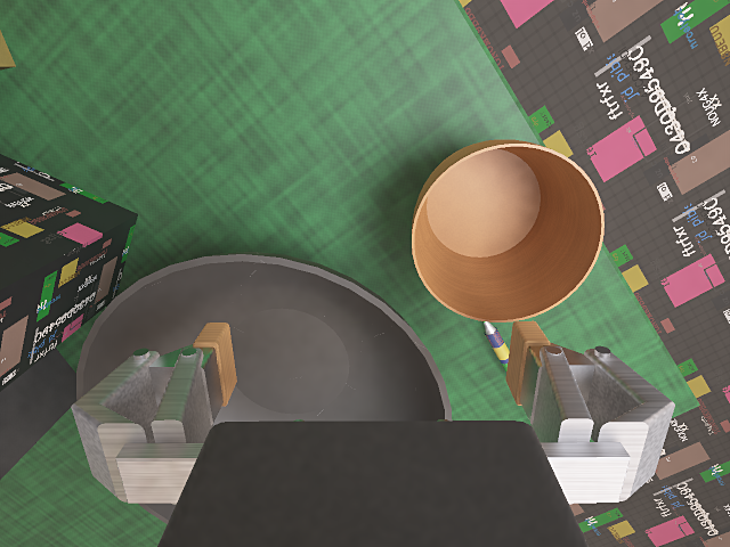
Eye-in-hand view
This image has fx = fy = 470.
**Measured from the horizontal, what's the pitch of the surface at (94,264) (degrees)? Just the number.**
90

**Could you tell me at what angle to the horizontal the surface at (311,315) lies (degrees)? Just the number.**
6

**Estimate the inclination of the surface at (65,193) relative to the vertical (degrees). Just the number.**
0

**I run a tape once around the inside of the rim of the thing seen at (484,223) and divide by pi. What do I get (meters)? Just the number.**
0.068

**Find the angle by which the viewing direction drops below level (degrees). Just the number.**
67

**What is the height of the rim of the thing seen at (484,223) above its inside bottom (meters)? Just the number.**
0.050

